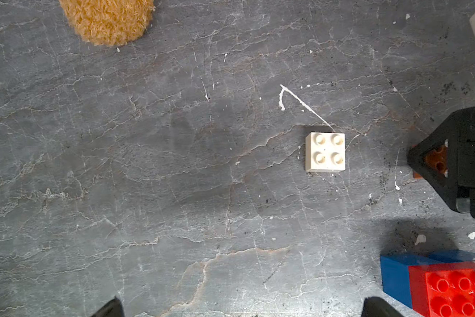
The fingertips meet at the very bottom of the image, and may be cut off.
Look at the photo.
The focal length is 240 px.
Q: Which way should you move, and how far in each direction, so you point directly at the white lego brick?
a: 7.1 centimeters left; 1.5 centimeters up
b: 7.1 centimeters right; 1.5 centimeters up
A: b
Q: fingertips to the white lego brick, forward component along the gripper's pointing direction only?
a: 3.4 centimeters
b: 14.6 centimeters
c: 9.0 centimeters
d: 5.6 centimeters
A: b
